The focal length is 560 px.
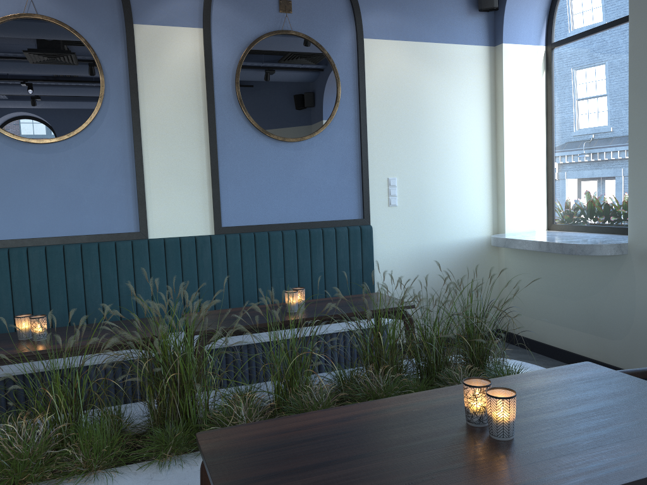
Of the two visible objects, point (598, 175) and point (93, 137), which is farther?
point (598, 175)

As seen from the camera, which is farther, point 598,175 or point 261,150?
point 598,175

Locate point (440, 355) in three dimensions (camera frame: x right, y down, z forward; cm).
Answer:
(54, 52, 259)

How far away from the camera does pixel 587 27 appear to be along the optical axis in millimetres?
4665

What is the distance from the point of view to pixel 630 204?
3819mm

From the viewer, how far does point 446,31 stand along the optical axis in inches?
191

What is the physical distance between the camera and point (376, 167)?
4.70 metres

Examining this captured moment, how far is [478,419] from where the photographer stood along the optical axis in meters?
1.55

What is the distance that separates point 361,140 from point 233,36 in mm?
1282

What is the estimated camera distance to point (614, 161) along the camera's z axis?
14.8 feet

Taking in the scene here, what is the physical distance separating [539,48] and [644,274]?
2.38 meters

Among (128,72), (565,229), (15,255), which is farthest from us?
(565,229)

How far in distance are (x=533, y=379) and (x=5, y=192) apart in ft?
11.4

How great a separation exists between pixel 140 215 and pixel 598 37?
3895mm

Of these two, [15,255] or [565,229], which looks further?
[565,229]

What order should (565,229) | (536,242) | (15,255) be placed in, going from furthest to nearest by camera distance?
(565,229), (536,242), (15,255)

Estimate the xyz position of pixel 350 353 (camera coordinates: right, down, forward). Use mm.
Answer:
(202, 819, 4117)

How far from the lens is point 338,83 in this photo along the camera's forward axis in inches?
178

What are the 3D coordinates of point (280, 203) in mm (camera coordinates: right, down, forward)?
(-342, -312, 4429)

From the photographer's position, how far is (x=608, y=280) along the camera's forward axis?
4.04m

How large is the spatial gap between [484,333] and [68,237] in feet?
9.33

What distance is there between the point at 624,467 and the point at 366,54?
3.91 m

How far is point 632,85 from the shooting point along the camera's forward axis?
3739 millimetres
